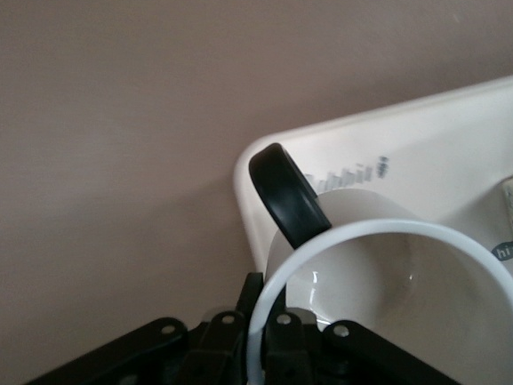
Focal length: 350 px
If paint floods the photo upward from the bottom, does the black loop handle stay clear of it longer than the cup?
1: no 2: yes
2
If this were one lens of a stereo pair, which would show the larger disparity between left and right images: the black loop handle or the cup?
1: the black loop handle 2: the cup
1
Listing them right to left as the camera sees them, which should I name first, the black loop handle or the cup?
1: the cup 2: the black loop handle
1
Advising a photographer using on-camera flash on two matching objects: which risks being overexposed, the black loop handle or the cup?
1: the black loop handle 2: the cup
1
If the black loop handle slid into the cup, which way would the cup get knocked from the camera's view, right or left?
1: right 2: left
1
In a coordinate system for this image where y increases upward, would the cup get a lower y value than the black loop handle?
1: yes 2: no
1
